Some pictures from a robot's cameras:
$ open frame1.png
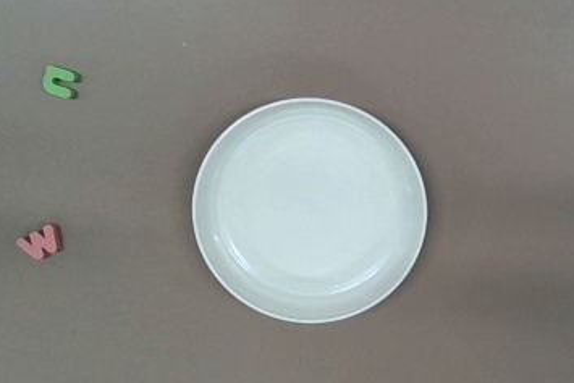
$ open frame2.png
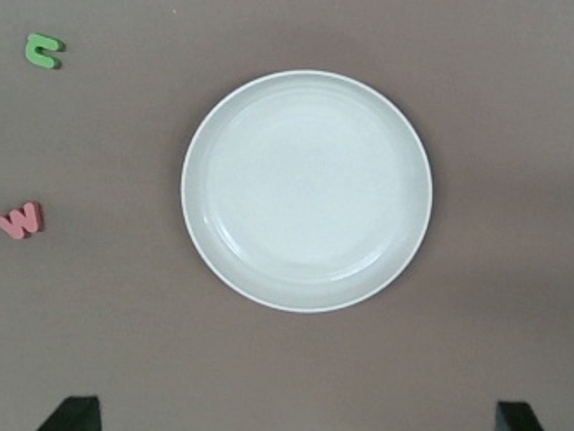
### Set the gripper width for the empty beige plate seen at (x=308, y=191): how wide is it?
20 cm

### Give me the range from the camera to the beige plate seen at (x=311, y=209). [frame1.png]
55 cm

